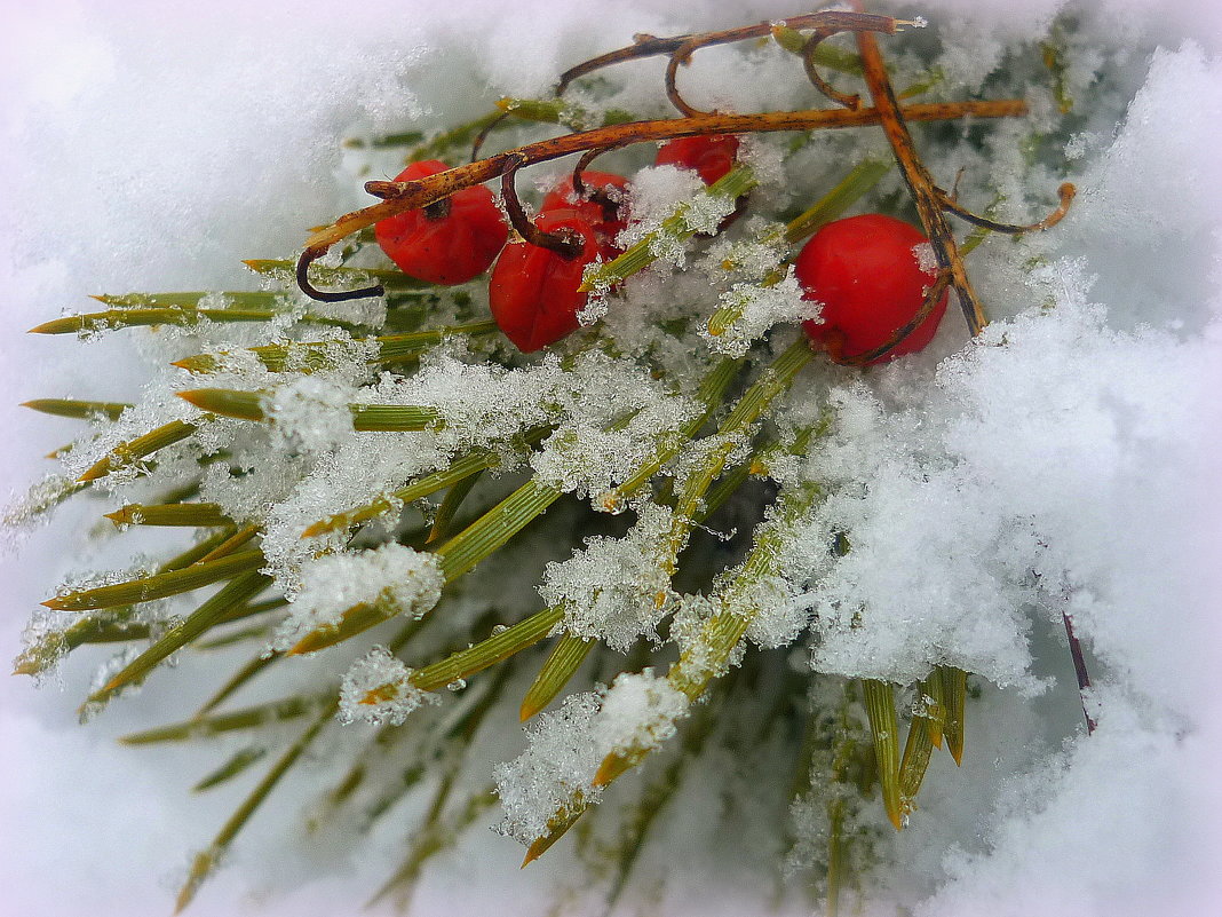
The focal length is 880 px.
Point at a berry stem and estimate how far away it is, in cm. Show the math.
Pixel: (610, 139)
Edges: (307, 240), (1021, 100)
Apparent span = √((1021 − 307)² + (240 − 100)²) = 728 px
True span ≈ 4.1 cm
Depth = focal length × true span ÷ apparent span = 880 × 4.1 ÷ 728 = 5.0 cm
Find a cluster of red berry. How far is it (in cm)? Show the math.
Pixel: (594, 218)
Edges: (374, 228), (941, 301)
Apparent span = √((941 − 374)² + (301 − 228)²) = 572 px
True span ≈ 3.5 cm
Depth = focal length × true span ÷ apparent span = 880 × 3.5 ÷ 572 = 5.4 cm
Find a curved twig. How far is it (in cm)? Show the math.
Pixel: (727, 38)
Edges: (561, 74), (911, 23)
Apparent span = √((911 − 561)² + (74 − 23)²) = 354 px
True span ≈ 2.2 cm
Depth = focal length × true span ÷ apparent span = 880 × 2.2 ÷ 354 = 5.5 cm
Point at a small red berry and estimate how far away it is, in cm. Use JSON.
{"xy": [867, 286], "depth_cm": 5.2}
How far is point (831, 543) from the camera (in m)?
0.05
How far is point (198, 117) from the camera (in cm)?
6.8
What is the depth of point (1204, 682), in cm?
5.1
